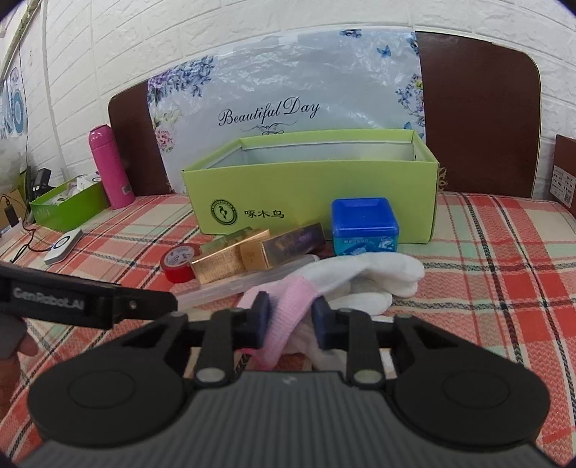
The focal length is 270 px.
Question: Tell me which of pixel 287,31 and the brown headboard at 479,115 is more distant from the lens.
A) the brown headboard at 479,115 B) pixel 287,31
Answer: B

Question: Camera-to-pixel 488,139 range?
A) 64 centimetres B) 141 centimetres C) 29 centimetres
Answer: C

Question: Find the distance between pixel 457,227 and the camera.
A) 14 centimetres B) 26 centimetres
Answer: B

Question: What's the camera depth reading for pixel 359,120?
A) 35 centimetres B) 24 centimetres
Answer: A

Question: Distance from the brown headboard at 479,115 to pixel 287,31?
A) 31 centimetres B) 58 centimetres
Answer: A

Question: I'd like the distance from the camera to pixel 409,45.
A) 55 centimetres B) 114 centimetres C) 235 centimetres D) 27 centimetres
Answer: D

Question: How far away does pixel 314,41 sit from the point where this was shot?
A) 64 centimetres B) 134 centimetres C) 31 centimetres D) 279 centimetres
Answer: C

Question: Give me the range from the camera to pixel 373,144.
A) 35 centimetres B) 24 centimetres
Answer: A

